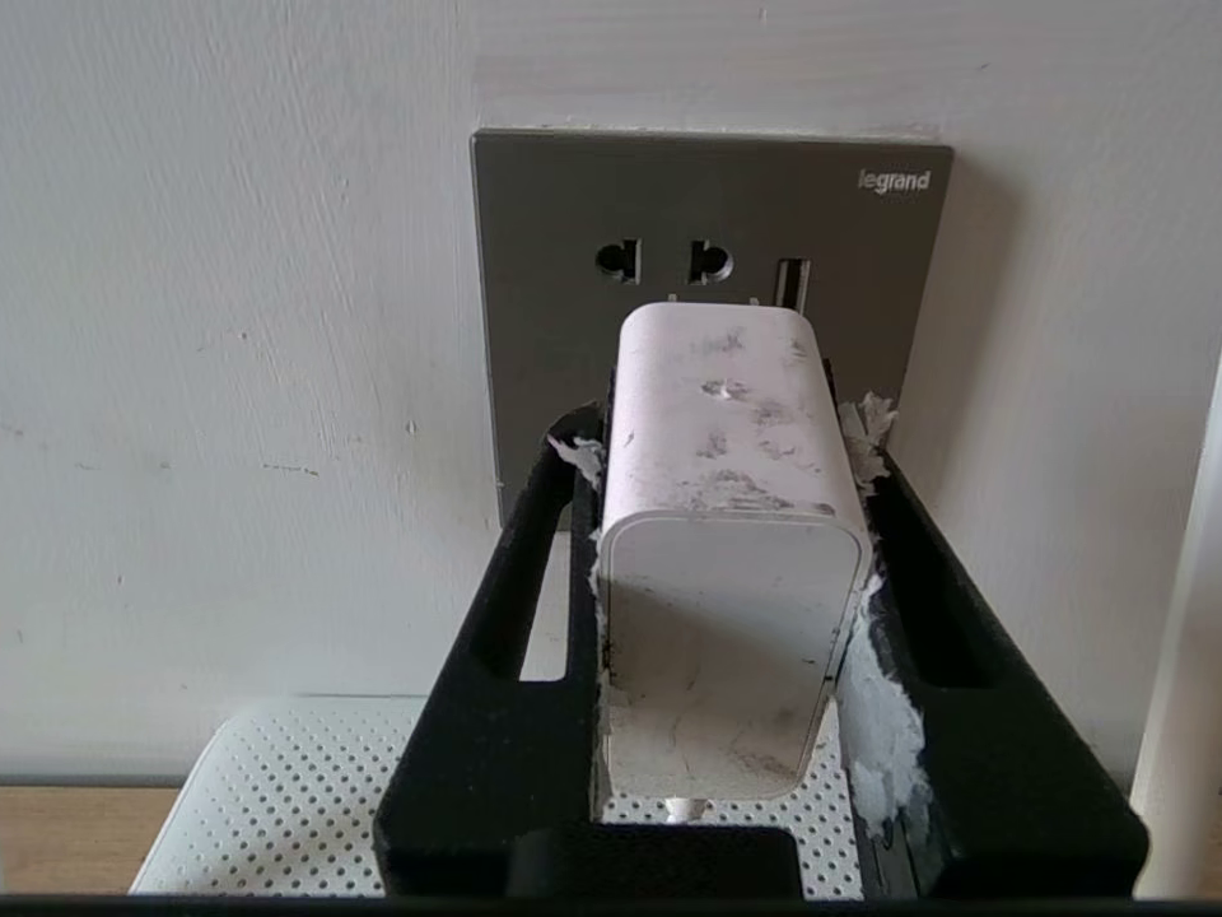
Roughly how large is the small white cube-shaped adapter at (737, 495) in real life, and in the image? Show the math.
True span ≈ 6.7 cm
Edge pixels: (722, 798), (747, 306)
Apparent span = √((747 − 722)² + (798 − 306)²) = 493 px
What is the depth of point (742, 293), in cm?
16.0
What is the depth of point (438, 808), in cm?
6.7
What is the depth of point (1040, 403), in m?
0.180
